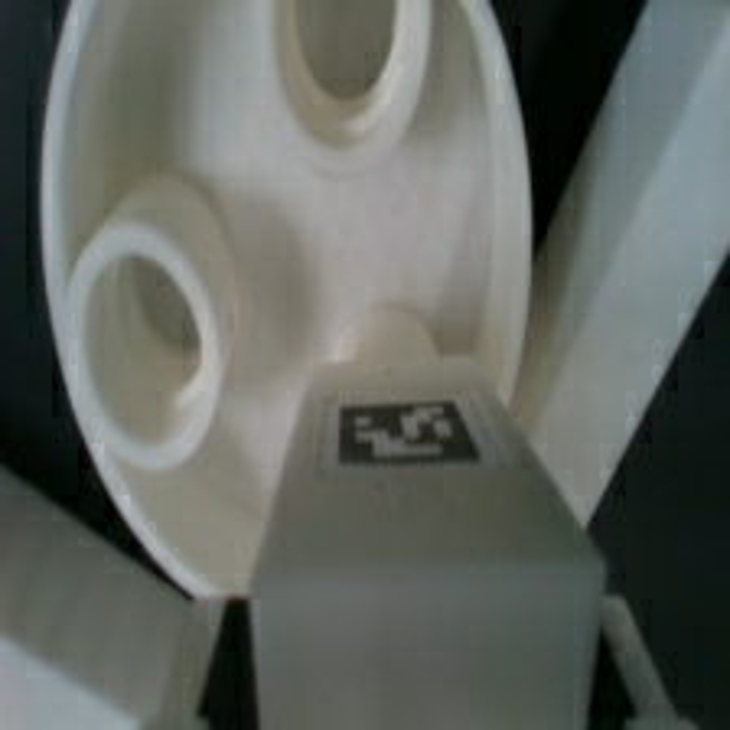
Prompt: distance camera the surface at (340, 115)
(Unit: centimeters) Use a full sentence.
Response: The camera depth at the surface at (340, 115) is 12.0 centimeters.

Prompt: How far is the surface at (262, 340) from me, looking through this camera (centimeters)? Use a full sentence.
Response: The photo places the surface at (262, 340) at a depth of 13.7 centimeters.

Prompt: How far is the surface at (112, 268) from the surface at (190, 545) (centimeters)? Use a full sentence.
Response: From the surface at (112, 268) to the surface at (190, 545) it is 4.6 centimeters.

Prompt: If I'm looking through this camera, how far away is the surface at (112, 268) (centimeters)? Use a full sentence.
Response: The camera's distance to the surface at (112, 268) comes out to 12.4 centimeters.

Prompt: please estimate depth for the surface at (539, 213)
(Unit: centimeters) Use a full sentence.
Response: Relative to the camera, the surface at (539, 213) sits at a depth of 13.4 centimeters.

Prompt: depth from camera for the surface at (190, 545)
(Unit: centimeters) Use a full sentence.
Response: The depth of the surface at (190, 545) is 14.2 centimeters.

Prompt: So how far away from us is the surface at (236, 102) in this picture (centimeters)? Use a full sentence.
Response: Looking through the camera, the surface at (236, 102) is about 12.3 centimeters away.

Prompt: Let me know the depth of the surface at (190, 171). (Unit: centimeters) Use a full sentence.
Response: Measured from the camera, the surface at (190, 171) is 12.7 centimeters away.

